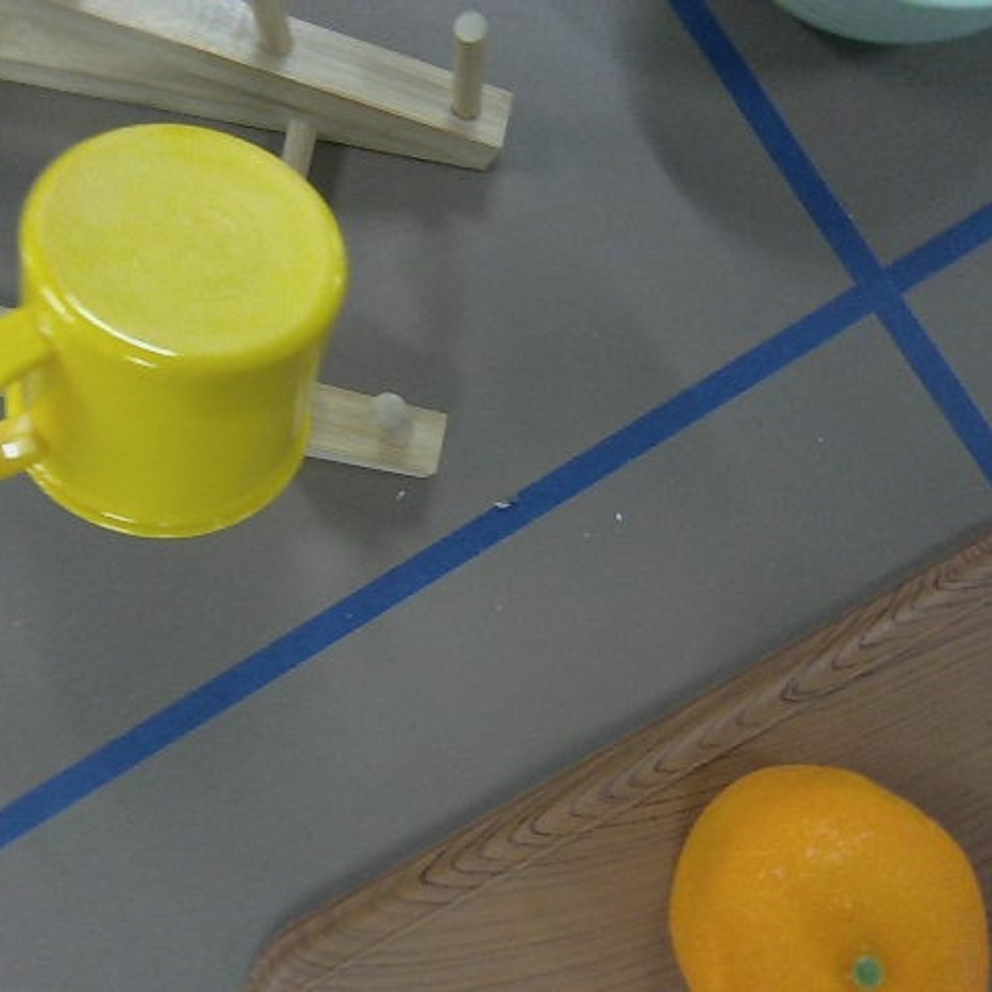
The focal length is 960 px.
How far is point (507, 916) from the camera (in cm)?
27.1
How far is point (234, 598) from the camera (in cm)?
29.4
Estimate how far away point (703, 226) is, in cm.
30.6
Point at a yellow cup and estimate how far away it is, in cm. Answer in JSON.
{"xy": [166, 329], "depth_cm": 18.7}
